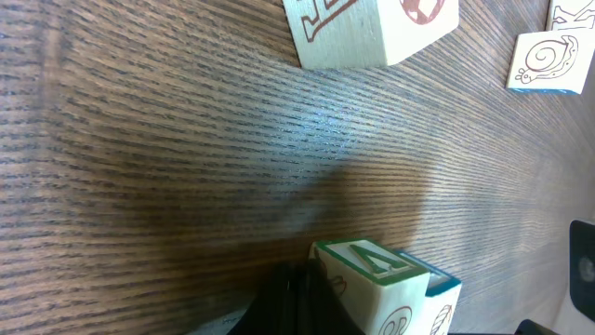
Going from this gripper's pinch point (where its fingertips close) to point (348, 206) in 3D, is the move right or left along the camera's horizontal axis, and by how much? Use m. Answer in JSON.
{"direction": "right", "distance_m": 0.019}

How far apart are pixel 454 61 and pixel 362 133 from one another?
6.5cm

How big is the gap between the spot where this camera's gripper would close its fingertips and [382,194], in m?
0.05

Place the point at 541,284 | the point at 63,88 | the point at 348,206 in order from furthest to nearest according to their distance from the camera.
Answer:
the point at 541,284
the point at 348,206
the point at 63,88

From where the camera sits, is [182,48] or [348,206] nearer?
[182,48]

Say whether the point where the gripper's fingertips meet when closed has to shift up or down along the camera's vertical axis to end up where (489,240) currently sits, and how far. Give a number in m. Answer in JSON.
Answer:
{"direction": "down", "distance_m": 0.021}

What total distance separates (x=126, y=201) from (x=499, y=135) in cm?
20.9

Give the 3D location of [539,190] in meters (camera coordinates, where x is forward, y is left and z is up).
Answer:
(0.290, -0.235, -0.021)

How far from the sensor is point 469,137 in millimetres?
163

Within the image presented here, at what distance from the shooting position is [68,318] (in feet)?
0.20

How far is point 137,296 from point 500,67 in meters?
0.20

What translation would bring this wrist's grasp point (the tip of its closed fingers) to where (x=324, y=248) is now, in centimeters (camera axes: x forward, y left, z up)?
(0.4, -1.0, 0.7)

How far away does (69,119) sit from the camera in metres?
0.06

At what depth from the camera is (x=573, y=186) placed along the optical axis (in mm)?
401

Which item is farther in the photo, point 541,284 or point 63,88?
point 541,284

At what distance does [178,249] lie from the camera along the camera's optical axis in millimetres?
74

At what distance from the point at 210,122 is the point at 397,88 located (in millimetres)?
74

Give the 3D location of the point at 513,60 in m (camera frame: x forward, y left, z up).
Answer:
(0.172, -0.124, 0.062)

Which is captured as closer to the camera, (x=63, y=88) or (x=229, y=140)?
(x=63, y=88)

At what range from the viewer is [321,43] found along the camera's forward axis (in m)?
0.07

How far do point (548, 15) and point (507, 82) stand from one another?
62mm

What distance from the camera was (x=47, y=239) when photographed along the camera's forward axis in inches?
2.24

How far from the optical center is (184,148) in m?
0.07

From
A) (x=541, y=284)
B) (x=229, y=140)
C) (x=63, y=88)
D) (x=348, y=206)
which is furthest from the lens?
(x=541, y=284)

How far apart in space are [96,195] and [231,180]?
0.03m

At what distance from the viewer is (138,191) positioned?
0.07 m

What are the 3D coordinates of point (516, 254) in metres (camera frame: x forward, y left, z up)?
(0.290, -0.212, -0.084)
